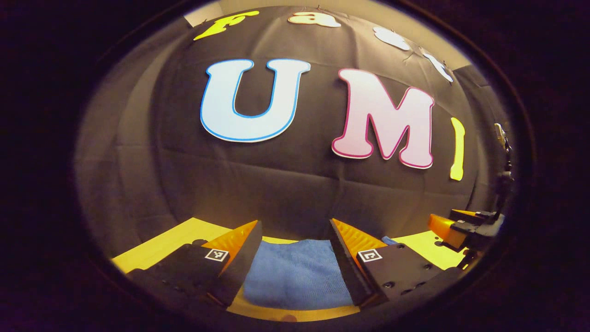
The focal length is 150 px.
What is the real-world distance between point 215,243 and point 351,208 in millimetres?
369

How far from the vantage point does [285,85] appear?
0.335 meters

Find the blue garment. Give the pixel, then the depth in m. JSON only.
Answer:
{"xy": [297, 276], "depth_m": 0.288}

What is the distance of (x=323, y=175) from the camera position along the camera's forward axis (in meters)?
0.369

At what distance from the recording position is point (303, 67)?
1.059 ft

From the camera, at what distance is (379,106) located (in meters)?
0.321

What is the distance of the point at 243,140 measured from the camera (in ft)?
1.197

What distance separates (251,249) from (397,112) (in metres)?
0.474

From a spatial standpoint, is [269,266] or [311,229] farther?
[311,229]

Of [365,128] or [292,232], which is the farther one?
[292,232]

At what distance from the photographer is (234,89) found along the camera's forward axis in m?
0.340

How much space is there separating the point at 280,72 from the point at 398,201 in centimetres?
56.1

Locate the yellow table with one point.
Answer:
(152, 249)

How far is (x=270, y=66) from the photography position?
0.326 metres

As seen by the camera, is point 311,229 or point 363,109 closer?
point 363,109

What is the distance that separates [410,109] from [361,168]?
279 mm

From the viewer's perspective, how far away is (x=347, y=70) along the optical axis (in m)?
0.312

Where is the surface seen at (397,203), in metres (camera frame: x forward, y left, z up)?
(0.365, -0.317, -0.117)

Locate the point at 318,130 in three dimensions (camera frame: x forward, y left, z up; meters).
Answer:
(0.350, -0.060, 0.113)
